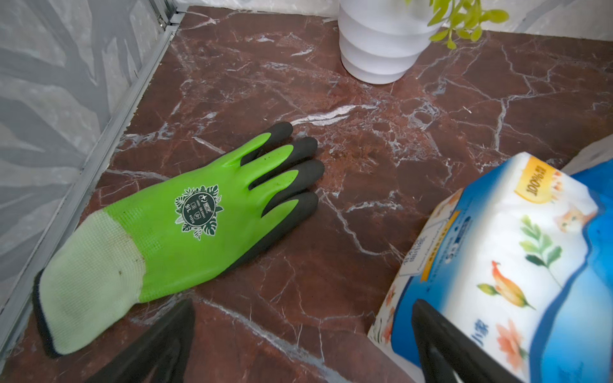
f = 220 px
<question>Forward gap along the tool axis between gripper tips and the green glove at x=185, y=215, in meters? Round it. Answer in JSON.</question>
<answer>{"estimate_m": 0.09}</answer>
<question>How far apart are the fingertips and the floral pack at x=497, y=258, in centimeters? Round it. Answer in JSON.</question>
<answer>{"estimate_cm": 9}</answer>
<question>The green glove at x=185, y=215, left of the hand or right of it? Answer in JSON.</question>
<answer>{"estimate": "left"}</answer>
